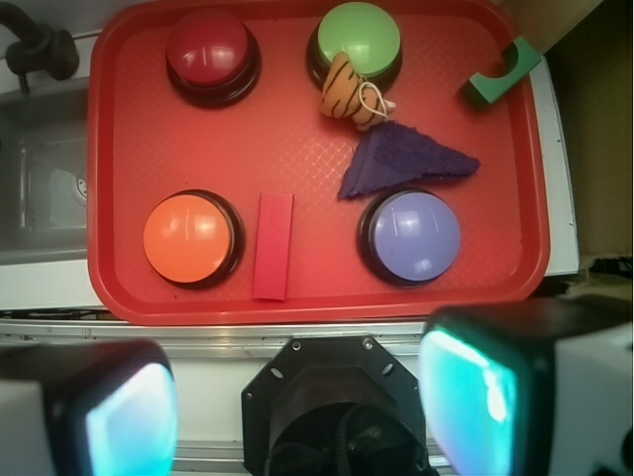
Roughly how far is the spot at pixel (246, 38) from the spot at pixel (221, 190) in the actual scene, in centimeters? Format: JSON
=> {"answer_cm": 13.4}
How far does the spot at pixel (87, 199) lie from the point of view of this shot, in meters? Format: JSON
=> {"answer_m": 0.283}
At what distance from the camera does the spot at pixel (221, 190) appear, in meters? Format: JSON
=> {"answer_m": 0.294}
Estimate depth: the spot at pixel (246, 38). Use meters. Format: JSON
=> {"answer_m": 0.274}
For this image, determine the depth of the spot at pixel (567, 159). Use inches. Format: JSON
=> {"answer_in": 12.3}
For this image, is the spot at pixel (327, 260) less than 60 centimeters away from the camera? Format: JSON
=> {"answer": true}
